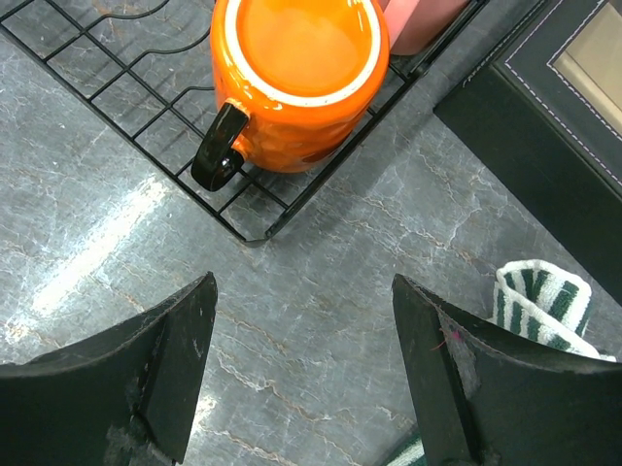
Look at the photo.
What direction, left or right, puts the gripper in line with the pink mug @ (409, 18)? Right.
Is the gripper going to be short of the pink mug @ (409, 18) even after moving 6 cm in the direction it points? yes
